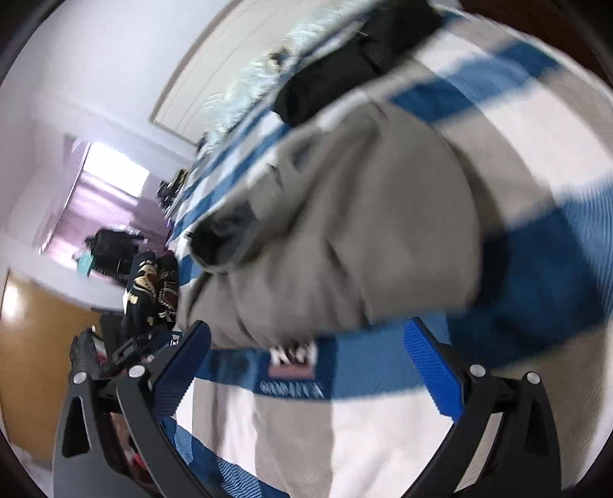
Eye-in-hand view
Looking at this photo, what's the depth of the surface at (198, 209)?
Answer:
It's 99.1cm away.
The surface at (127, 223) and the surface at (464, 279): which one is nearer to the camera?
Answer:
Closer: the surface at (464, 279)
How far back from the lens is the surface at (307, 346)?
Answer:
I'd estimate 30.9cm.
